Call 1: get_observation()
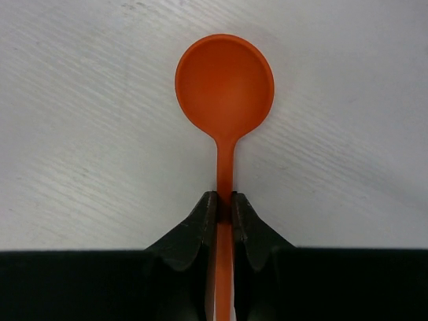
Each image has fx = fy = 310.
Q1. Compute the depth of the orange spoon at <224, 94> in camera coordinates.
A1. 12.9cm

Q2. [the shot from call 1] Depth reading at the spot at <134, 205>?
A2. 15.2cm

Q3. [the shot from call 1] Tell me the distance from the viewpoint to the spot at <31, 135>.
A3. 14.1cm

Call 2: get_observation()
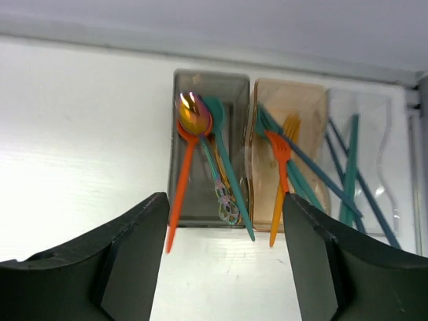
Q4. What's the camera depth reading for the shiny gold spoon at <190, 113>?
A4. 35.1cm

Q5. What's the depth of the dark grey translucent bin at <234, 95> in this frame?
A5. 36.9cm

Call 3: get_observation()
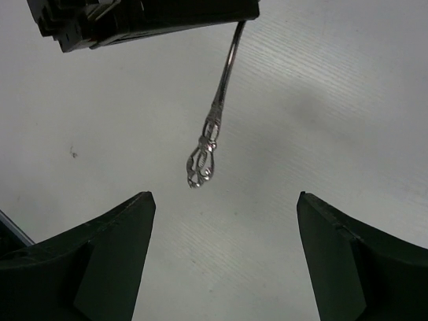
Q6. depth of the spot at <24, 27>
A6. 45.7cm

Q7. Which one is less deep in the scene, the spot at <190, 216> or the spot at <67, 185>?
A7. the spot at <190, 216>

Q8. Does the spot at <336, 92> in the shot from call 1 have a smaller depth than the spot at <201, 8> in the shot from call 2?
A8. yep

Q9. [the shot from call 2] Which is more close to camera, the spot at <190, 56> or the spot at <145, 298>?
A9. the spot at <145, 298>

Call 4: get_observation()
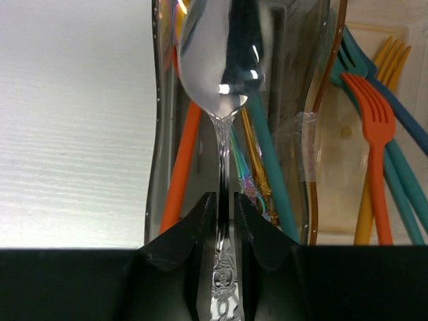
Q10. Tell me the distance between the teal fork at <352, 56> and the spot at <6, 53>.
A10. 21.7cm

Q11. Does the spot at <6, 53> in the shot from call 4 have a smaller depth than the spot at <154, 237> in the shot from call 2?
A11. nope

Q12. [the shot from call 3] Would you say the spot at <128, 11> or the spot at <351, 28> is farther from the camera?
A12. the spot at <351, 28>

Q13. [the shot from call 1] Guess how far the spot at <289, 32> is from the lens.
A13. 13.4cm

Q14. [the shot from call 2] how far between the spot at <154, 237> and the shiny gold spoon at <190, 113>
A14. 23.8cm

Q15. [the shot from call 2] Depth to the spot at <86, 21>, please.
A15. 37.7cm

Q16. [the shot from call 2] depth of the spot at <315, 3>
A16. 31.8cm

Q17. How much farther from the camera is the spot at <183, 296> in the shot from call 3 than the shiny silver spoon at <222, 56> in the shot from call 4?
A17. 22.7cm

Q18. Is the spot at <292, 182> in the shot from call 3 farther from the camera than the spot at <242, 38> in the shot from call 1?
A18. yep

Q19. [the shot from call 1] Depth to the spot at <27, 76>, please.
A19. 13.5cm

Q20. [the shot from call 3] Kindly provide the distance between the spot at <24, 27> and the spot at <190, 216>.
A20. 37.8cm

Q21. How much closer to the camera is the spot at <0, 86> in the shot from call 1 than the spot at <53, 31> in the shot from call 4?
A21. 5.9cm

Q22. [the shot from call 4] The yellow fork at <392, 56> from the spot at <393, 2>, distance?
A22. 4.2cm

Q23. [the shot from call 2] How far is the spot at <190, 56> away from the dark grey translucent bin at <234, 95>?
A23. 8.4cm

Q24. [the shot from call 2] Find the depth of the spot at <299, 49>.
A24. 40.4cm

